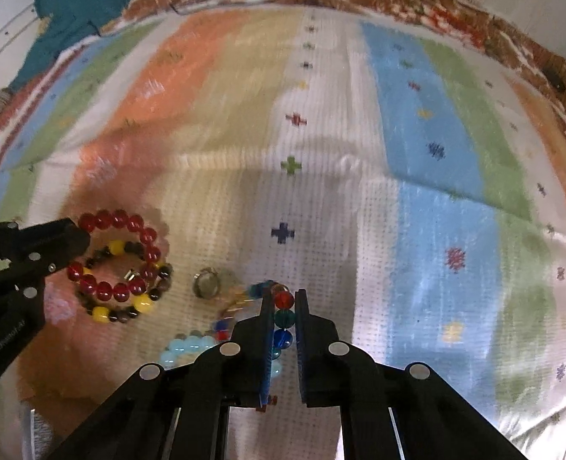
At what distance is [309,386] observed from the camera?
0.220ft

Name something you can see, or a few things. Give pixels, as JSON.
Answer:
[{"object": "multicoloured bead bracelet", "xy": [283, 319]}]

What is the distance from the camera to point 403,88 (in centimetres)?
26.0

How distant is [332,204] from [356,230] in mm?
27

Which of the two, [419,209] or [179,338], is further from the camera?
[419,209]

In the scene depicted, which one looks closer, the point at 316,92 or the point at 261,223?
the point at 261,223

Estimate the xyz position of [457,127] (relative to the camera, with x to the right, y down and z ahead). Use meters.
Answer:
(0.205, -0.122, 0.237)

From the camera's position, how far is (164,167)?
0.21 meters

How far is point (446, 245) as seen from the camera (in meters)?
0.18

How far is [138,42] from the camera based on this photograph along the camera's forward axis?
0.33 meters

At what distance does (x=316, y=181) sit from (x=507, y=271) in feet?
0.65

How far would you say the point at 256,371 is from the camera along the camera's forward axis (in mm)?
71

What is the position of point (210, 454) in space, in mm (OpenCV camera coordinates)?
(-16, 48, 38)

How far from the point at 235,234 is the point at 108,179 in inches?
5.84

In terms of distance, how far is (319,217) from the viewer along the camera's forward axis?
0.612 ft

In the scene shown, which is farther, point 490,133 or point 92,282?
point 490,133

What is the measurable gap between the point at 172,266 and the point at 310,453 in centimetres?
16.2

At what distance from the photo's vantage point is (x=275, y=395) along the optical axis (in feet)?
0.46
